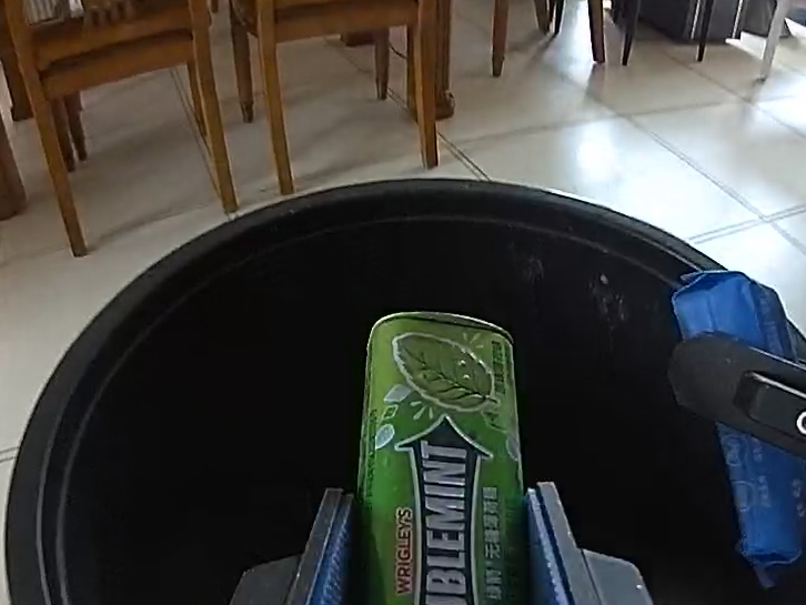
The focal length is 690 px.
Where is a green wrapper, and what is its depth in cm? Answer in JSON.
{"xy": [441, 588], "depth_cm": 10.4}
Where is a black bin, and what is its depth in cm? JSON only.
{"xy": [181, 449], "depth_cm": 24.8}
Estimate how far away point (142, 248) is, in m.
1.45
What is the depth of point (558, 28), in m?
2.73
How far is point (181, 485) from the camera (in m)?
0.25
